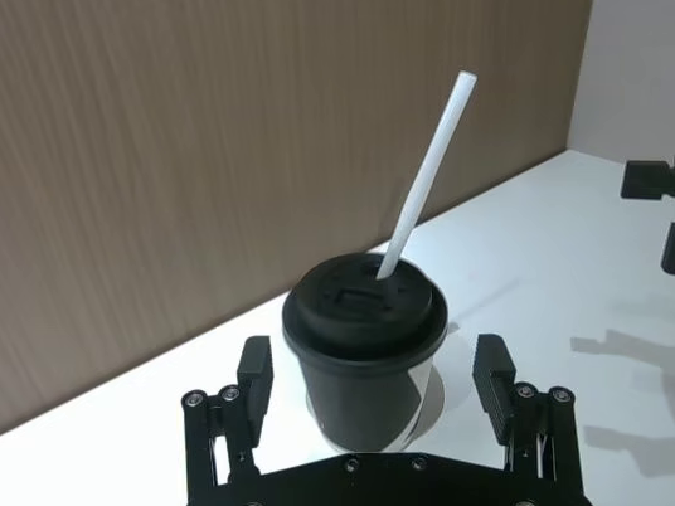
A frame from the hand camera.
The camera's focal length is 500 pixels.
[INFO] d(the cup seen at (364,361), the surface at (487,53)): 39.0 centimetres.
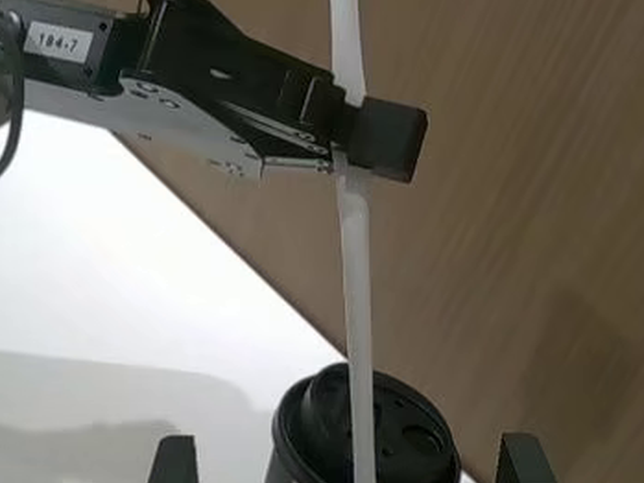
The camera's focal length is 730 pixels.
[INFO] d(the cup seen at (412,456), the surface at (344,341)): 23.8 centimetres.
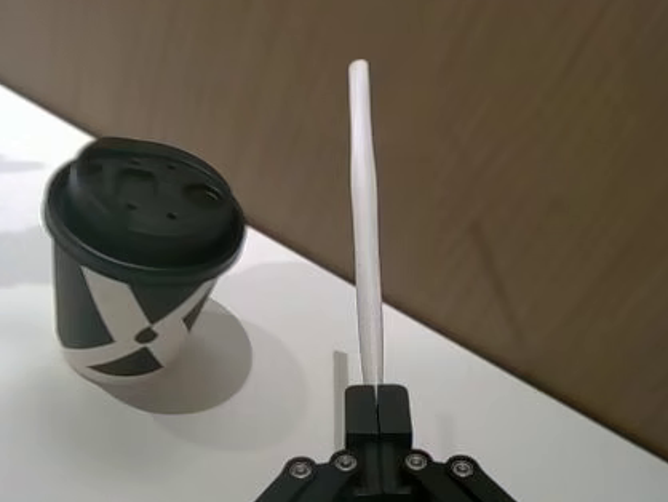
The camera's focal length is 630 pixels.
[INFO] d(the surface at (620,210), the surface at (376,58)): 17.0 centimetres.
